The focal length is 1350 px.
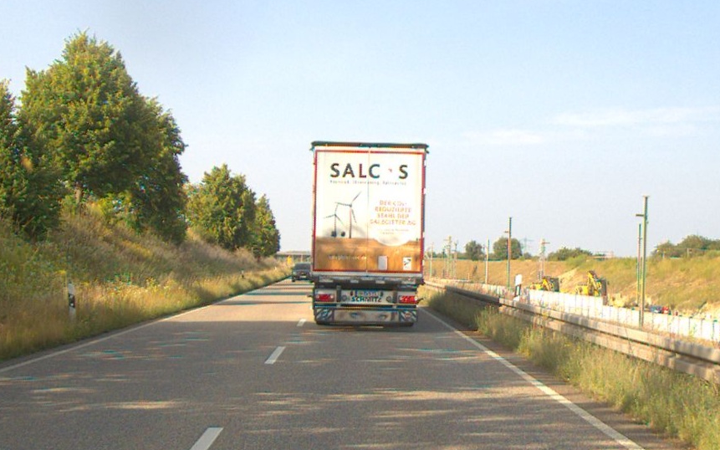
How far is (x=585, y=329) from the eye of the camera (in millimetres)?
20244

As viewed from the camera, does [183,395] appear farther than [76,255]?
No

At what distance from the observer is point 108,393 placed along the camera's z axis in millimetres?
15683

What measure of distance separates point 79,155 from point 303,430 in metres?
48.8

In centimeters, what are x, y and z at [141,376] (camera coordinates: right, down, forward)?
(-291, 193, 1800)

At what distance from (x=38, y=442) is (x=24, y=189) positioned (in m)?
35.1

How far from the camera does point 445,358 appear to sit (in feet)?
72.1

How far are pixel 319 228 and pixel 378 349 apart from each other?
18.5ft

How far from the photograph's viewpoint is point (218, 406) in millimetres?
14259

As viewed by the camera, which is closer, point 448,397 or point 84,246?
point 448,397

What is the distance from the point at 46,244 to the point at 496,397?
3090cm

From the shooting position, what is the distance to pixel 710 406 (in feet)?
40.2

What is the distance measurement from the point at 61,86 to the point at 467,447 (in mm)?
51282

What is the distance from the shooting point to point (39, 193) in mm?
46223

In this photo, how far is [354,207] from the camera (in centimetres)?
2941

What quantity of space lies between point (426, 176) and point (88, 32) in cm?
3579

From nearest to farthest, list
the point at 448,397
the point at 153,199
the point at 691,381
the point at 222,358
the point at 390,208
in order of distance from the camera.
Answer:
1. the point at 691,381
2. the point at 448,397
3. the point at 222,358
4. the point at 390,208
5. the point at 153,199

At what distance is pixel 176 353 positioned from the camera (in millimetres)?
22549

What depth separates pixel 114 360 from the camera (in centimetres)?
2120

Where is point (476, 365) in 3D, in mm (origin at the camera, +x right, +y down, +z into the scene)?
(1742, 2024, 20221)

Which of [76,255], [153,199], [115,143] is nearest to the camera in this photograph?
[76,255]

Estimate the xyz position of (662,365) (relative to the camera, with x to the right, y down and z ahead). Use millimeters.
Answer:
(3366, 1492, 14898)
